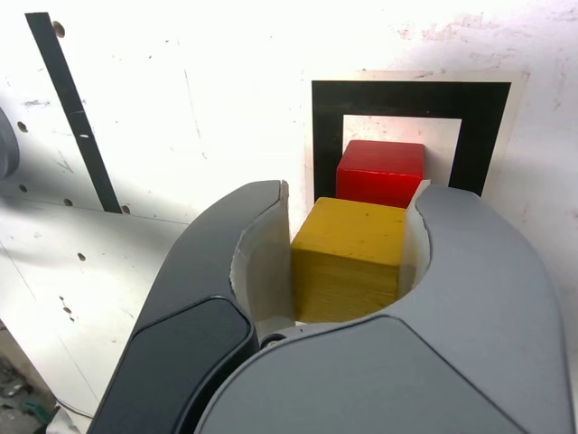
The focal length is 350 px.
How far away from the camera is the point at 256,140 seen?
22.3 centimetres

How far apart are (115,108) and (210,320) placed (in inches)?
8.87

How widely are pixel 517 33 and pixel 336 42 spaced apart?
8.1 cm

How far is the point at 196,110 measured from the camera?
0.226 meters

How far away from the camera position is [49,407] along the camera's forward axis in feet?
9.623

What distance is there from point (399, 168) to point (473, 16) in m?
0.074

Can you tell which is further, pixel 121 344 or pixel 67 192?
pixel 121 344

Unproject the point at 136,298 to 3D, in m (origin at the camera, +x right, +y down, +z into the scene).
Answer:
(-0.155, 0.084, 0.363)

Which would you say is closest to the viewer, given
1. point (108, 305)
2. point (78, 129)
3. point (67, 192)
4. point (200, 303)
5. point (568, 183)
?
point (200, 303)

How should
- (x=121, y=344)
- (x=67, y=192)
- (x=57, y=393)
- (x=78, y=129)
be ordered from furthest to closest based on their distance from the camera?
(x=57, y=393) > (x=121, y=344) > (x=67, y=192) > (x=78, y=129)

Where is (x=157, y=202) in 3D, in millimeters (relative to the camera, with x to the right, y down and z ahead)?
(-102, -12, 280)

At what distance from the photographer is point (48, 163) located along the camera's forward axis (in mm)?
296

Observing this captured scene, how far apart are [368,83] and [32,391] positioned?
3882 millimetres

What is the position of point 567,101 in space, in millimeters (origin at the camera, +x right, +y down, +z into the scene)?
(131, -54, 162)

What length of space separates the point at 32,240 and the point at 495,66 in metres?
0.429

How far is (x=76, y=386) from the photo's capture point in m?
0.556

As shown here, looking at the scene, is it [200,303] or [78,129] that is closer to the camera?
[200,303]

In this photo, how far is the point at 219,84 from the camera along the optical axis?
211 millimetres

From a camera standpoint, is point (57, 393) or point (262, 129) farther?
point (57, 393)

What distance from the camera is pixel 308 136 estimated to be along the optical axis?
0.693 ft

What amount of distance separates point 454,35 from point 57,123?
276mm

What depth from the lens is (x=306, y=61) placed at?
0.189 meters

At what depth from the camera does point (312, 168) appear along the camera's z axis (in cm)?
22.1
